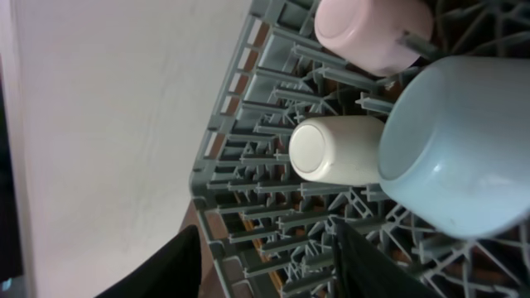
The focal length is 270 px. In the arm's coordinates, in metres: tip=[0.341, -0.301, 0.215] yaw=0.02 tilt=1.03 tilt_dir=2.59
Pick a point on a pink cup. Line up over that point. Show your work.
Pink cup: pixel (361, 26)
Going straight down, the gripper lands at: (430, 209)
Gap right in the image ≈ -0.041 m
Gap up in the image ≈ 0.135 m
Image right, in the arm's axes = (cos(yaw), sin(yaw)) = (cos(0.02), sin(0.02)) = (1.000, 0.020)
Image up, in the arm's axes = (-sin(yaw), cos(yaw)) = (-0.020, 1.000)
Move = gap right * image right + gap up * image up = -0.041 * (1.000, 0.020) + 0.135 * (-0.020, 1.000) = (-0.044, 0.134) m
Target = tip + move = (0.341, -0.301) + (-0.044, 0.134) = (0.297, -0.167) m
Distance to move = sqrt((-0.044)^2 + 0.134^2) = 0.141 m
Already lined up (within 0.02 m)? 0.141 >= 0.02, so no
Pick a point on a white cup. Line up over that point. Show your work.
White cup: pixel (334, 144)
Going straight down, the gripper lands at: (430, 209)
Gap right in the image ≈ -0.070 m
Gap up in the image ≈ 0.045 m
Image right, in the arm's axes = (cos(yaw), sin(yaw)) = (cos(0.02), sin(0.02)) = (1.000, 0.020)
Image up, in the arm's axes = (-sin(yaw), cos(yaw)) = (-0.020, 1.000)
Move = gap right * image right + gap up * image up = -0.070 * (1.000, 0.020) + 0.045 * (-0.020, 1.000) = (-0.071, 0.044) m
Target = tip + move = (0.341, -0.301) + (-0.071, 0.044) = (0.270, -0.257) m
Distance to move = sqrt((-0.071)^2 + 0.044^2) = 0.084 m
Already lined up (within 0.02 m)? 0.084 >= 0.02, so no
